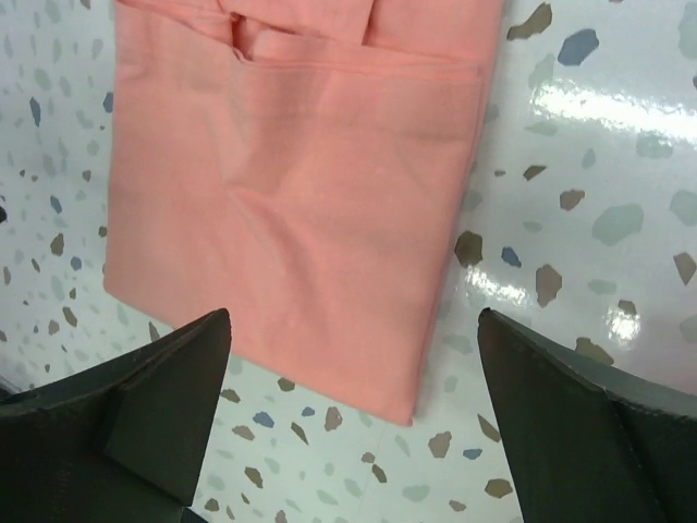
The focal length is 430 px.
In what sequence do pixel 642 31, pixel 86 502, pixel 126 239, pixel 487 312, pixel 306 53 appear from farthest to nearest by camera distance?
pixel 126 239, pixel 306 53, pixel 642 31, pixel 487 312, pixel 86 502

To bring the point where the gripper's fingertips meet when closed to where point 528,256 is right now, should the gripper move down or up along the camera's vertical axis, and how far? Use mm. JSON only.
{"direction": "up", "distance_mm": 23}

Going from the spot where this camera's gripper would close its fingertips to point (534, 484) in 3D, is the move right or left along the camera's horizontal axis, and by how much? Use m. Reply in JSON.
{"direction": "right", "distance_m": 0.045}

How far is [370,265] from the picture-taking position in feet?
0.76

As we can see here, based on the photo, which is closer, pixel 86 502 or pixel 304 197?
pixel 86 502

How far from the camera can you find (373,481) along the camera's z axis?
28.1cm

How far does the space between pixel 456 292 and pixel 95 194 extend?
28.4 centimetres

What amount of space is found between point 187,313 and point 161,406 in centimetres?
19.6

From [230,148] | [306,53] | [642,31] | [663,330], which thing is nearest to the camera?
[642,31]

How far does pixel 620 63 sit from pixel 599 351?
127 millimetres

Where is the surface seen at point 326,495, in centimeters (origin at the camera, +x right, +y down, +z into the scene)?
(-2.2, 16.2, 30.3)

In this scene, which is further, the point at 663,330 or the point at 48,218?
the point at 48,218

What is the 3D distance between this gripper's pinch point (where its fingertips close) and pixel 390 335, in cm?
8.9

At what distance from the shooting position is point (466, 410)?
0.24 meters

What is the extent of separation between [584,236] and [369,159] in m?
0.11

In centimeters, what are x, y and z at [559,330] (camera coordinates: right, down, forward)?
(9.9, 3.0, 20.8)

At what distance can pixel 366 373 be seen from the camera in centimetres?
24.9

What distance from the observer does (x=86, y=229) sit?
34.3 centimetres

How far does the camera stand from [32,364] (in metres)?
0.44

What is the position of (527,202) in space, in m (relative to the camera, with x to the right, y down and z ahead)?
(0.080, -0.031, 0.200)

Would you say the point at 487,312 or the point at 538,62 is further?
the point at 538,62

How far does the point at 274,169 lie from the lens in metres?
0.24

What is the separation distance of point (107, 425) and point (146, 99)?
23.9cm

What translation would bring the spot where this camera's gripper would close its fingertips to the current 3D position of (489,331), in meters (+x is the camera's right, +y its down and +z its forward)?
(0.044, 0.003, -0.011)

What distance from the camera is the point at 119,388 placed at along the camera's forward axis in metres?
0.08

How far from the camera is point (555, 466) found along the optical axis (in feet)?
0.30

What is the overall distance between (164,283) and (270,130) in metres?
0.13
